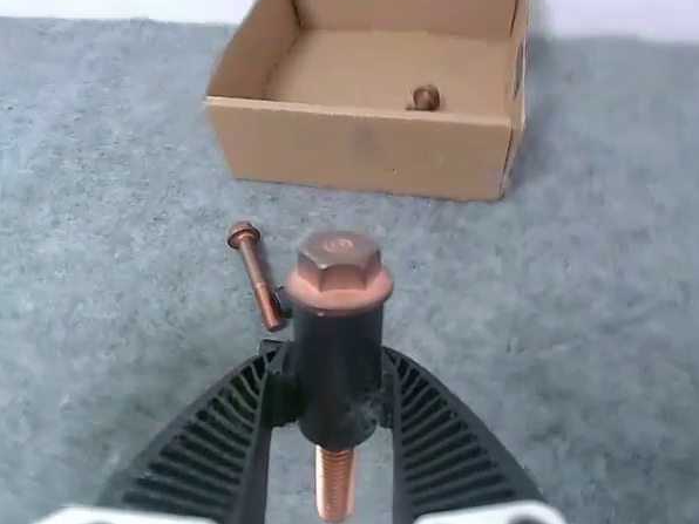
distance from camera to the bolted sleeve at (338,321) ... 0.105 metres.
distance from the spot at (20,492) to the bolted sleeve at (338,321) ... 0.261 metres.
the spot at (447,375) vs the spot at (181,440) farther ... The spot at (447,375).
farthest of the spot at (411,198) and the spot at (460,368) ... The spot at (411,198).
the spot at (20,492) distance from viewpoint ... 0.275 metres.
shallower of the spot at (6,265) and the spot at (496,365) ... The spot at (496,365).
